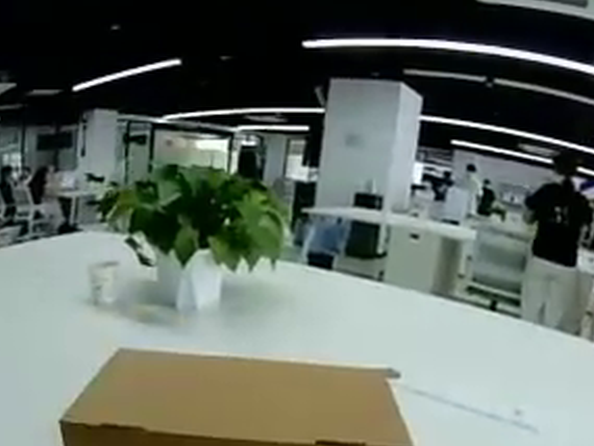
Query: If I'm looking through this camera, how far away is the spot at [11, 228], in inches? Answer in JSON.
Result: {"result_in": 195.8}
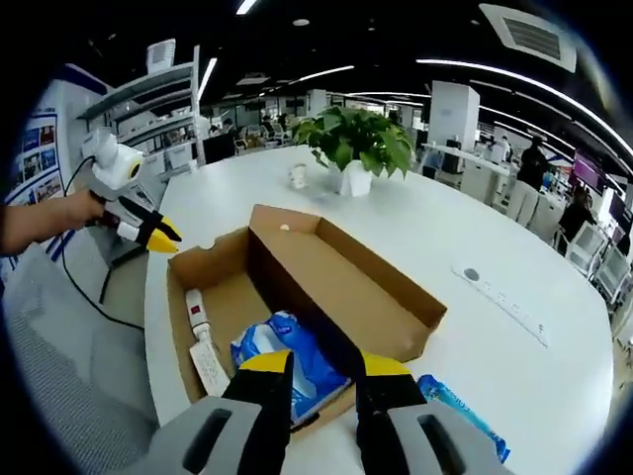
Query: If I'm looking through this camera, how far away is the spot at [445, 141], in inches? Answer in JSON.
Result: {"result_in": 158.0}
